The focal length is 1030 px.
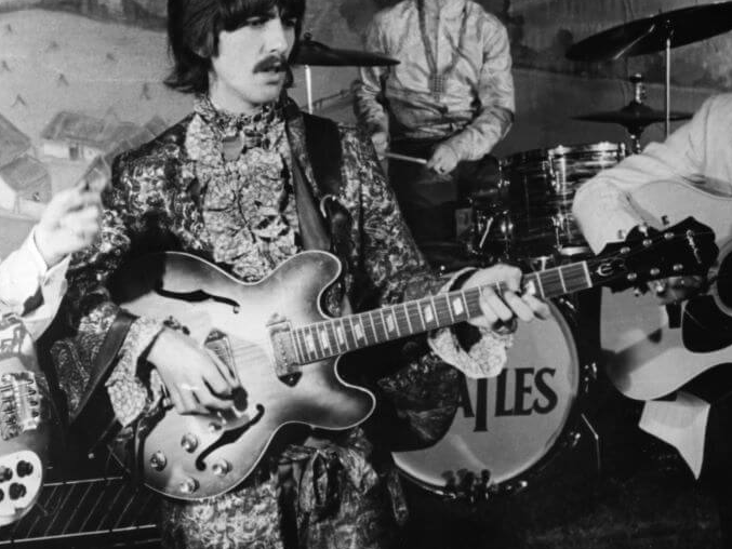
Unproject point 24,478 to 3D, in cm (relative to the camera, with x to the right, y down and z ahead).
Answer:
(-91, 54, 276)

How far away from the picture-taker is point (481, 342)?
266 centimetres

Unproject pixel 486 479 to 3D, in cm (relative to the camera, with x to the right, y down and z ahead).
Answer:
(33, 57, 292)

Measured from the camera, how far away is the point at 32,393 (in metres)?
2.77

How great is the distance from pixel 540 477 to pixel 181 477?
1.04 m

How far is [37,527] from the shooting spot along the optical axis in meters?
2.80

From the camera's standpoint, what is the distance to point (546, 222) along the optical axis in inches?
114

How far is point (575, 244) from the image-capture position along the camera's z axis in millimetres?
2940

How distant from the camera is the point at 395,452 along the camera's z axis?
9.36 feet

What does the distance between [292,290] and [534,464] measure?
877mm

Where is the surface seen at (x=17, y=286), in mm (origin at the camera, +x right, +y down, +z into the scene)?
(-947, 34, 2789)

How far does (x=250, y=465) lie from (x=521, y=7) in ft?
5.10

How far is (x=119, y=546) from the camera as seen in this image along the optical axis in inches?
112

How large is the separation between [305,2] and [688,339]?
1406mm

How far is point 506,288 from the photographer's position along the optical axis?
8.44ft

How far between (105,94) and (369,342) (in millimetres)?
1039

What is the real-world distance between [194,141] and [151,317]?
18.7 inches

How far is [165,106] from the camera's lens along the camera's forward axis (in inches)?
113
